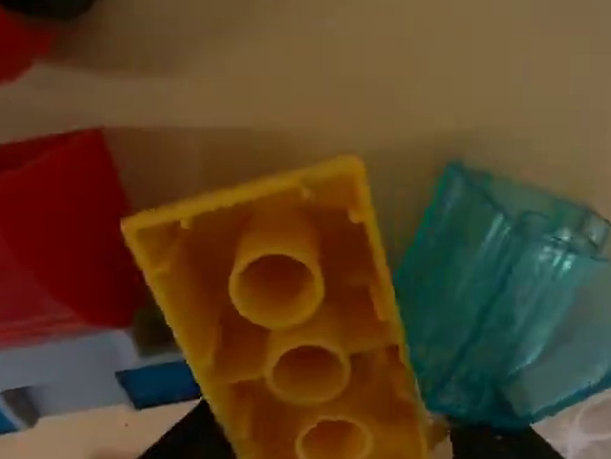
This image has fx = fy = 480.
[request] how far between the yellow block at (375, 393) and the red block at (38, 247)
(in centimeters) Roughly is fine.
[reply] 5 centimeters
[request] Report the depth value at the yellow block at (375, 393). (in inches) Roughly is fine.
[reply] Looks like 3 inches.
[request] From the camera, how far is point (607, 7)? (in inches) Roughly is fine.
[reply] It's about 3 inches away.
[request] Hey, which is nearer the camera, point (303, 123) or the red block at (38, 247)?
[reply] The closer one is the red block at (38, 247).
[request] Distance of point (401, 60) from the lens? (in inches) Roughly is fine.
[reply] Its depth is about 3 inches.
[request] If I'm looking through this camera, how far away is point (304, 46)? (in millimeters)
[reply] Its depth is about 76 millimeters.
